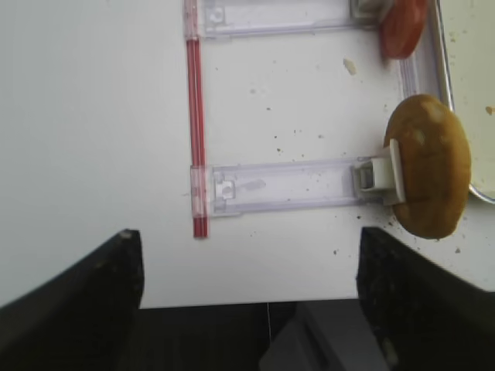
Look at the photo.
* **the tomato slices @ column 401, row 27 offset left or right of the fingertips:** 0.103 metres to the right.
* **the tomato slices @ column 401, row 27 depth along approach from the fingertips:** 0.168 metres.
